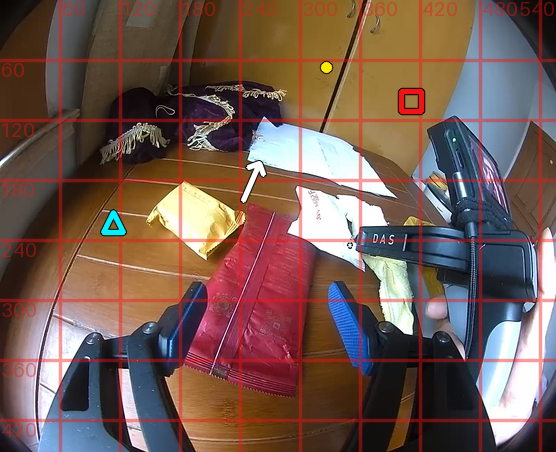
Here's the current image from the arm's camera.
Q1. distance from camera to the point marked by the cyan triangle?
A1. 18.0 centimetres

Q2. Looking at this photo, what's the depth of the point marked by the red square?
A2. 47.5 centimetres

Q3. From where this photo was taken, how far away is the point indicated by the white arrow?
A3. 33.3 centimetres

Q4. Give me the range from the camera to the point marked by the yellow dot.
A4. 43.8 centimetres

